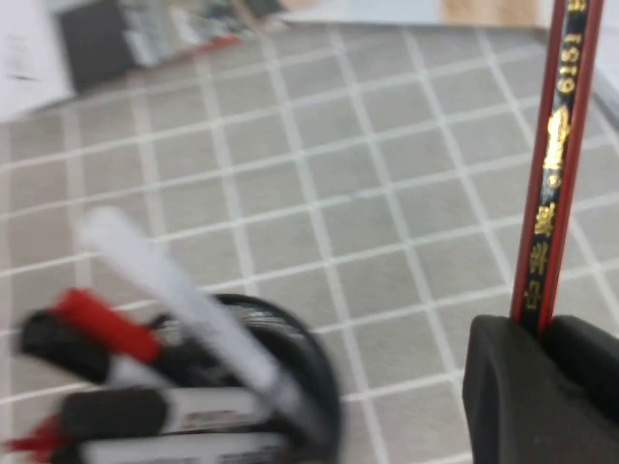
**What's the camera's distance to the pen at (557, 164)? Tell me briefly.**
Measured from the camera, the pen at (557, 164) is 9.8 cm away.

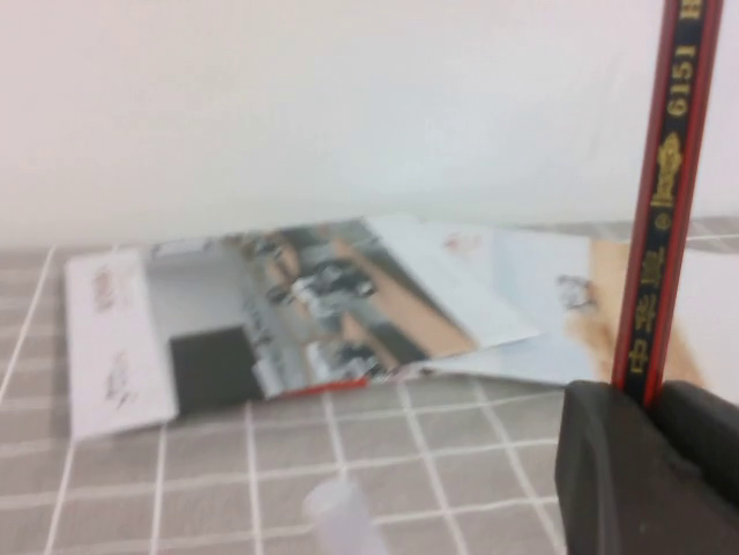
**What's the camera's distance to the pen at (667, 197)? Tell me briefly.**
Measured from the camera, the pen at (667, 197) is 9.7 cm away.

